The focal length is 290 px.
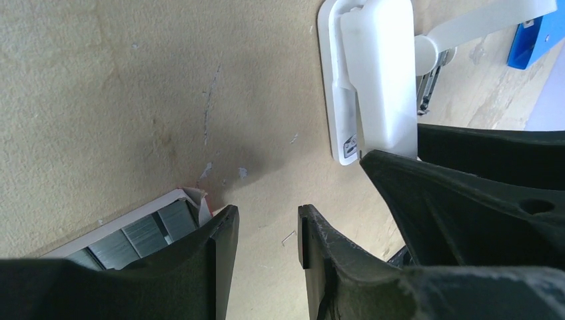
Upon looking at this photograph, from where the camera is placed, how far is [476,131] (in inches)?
6.05

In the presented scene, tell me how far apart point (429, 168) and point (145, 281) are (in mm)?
124

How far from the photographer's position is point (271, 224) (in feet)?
0.621

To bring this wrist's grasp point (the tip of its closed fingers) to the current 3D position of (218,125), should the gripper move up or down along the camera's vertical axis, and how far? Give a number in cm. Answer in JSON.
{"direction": "up", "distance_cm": 4.3}

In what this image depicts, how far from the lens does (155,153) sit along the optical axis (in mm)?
120

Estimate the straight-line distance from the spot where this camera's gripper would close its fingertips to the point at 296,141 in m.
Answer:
0.046

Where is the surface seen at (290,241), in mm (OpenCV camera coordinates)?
(3, 58, 212)

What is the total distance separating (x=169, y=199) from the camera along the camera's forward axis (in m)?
0.129

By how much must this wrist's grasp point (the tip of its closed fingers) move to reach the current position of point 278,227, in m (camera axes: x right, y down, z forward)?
(0.002, 0.019, 0.047)

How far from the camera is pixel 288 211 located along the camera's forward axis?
0.639 feet

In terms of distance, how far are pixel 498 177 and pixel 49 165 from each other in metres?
0.202

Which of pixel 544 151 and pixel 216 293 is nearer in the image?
pixel 216 293

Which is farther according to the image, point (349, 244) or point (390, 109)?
point (390, 109)

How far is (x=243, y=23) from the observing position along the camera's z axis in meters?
0.120

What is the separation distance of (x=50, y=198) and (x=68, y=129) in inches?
1.06

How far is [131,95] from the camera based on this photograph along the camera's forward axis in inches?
4.14

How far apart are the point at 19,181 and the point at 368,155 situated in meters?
0.148

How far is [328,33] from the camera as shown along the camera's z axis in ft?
0.466

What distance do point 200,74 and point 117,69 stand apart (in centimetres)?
3.0

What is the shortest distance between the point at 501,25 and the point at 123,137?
0.630 ft

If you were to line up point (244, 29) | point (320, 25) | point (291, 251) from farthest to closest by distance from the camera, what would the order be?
point (291, 251), point (320, 25), point (244, 29)

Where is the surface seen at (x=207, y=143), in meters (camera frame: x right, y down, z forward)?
(-0.037, -0.009, 0.134)

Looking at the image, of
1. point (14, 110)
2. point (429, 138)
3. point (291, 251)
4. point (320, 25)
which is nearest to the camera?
point (14, 110)

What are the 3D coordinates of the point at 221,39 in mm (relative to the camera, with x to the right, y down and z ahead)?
(-27, -51, 117)

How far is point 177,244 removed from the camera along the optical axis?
91 millimetres

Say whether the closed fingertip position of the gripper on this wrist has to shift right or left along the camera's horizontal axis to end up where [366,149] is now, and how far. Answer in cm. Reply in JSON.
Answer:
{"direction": "right", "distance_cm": 5.3}

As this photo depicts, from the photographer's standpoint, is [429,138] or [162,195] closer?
[162,195]
